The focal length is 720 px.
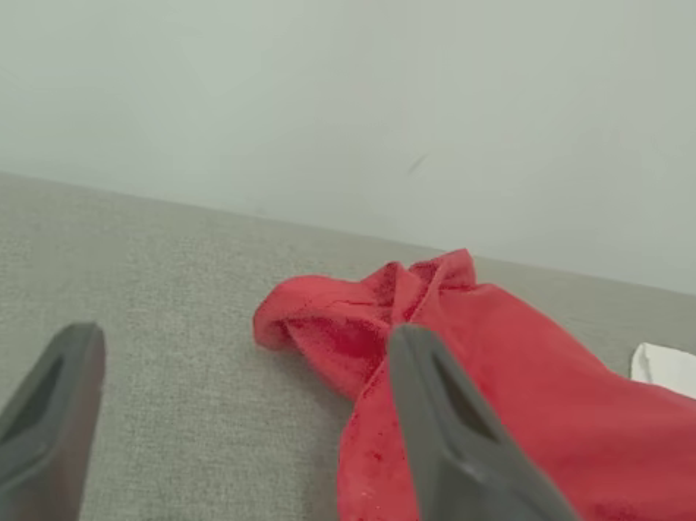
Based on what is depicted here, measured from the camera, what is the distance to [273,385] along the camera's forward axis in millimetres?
269

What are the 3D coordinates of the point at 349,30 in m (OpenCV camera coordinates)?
(-0.001, -0.181, 0.583)

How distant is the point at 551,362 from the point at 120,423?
171 millimetres

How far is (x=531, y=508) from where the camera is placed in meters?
0.076

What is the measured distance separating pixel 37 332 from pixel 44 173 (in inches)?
14.21

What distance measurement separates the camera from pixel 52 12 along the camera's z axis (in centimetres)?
52.3

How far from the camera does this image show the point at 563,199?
69.7 cm

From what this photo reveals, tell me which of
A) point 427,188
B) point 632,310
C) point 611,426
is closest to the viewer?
point 611,426

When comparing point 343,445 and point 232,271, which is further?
point 232,271

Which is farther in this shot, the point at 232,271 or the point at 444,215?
the point at 444,215

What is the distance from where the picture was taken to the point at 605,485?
236 millimetres

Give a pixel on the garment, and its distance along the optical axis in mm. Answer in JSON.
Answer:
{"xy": [601, 501], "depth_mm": 229}

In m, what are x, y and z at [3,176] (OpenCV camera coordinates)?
(-0.203, -0.052, 0.398)

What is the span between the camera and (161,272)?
0.323 meters

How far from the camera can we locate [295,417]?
0.256 m

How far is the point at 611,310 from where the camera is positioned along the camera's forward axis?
0.449 meters

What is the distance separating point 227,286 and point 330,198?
1.053 ft

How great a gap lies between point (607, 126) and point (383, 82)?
0.680 feet
